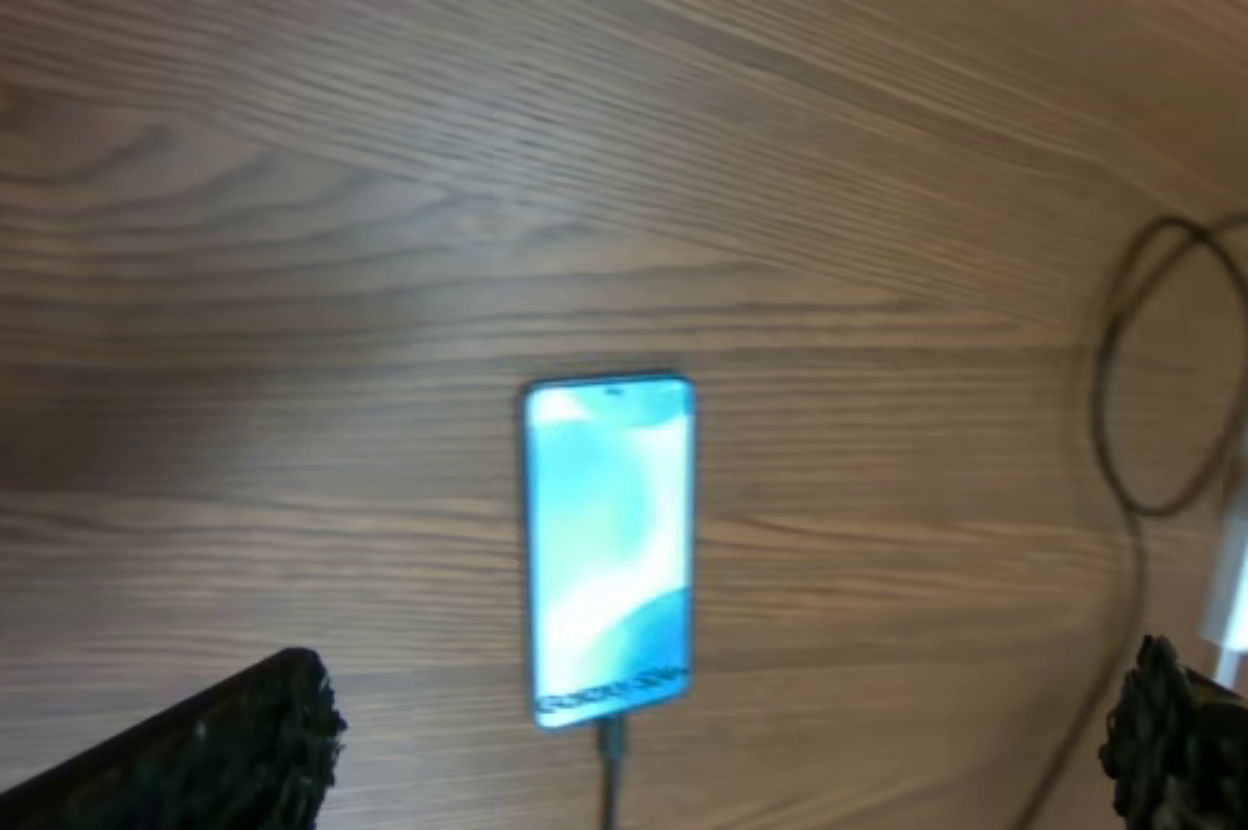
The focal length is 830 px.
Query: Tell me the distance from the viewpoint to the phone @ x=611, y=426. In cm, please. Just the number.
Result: 35
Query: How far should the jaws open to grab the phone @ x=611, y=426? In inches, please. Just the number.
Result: 3
